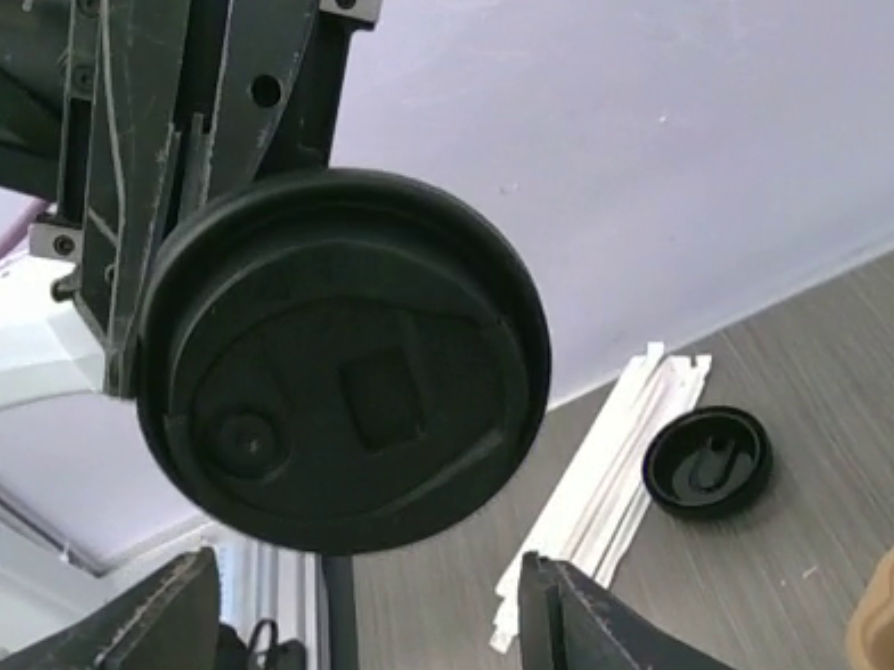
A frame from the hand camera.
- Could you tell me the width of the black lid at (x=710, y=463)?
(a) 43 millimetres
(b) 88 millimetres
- (b)
